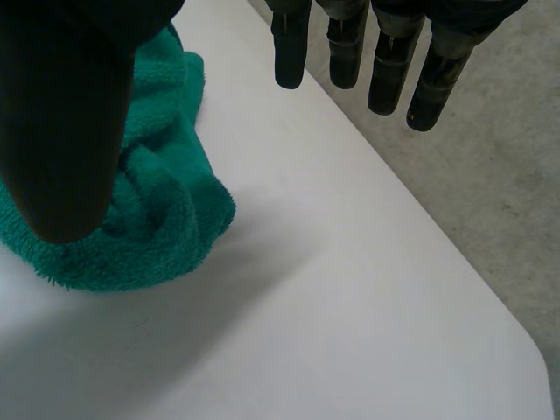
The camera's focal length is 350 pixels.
Input: Which is farther away in this picture, the spot at (x=424, y=146) or the spot at (x=558, y=97)?
Output: The spot at (x=424, y=146).
Input: Estimate how far the spot at (x=493, y=311) lies from the spot at (x=467, y=276) in the physical scene. Answer in cm.
Output: 6.8 cm.
Input: Tell me the distance from the viewpoint to the spot at (x=487, y=212). Answer in cm.
Output: 58.7 cm.
Input: i need the depth for the spot at (x=459, y=89)
Answer in cm.
Output: 56.4 cm.
